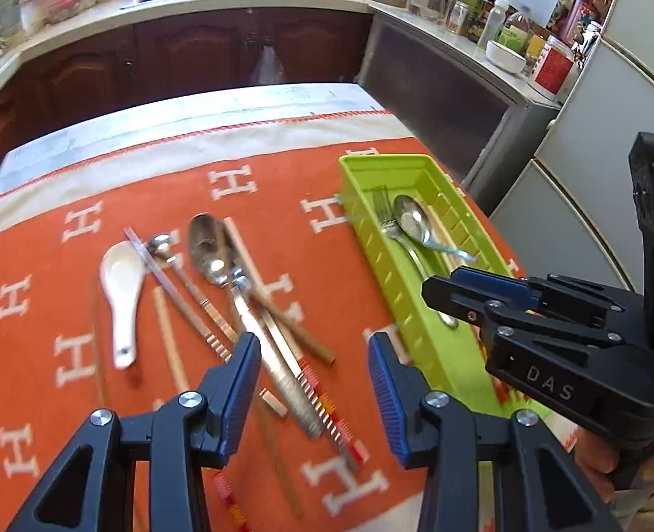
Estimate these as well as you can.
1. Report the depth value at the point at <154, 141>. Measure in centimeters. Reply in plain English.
I'd say 33.3 cm.
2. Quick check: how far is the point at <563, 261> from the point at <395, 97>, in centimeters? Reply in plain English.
Just about 67.2 cm.
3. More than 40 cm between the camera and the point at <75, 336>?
No.
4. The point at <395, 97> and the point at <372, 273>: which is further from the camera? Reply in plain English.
The point at <395, 97> is further.
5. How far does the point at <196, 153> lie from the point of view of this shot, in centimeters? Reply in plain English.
Close to 33.1 cm.
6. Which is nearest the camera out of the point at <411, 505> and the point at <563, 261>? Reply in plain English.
The closer one is the point at <411, 505>.
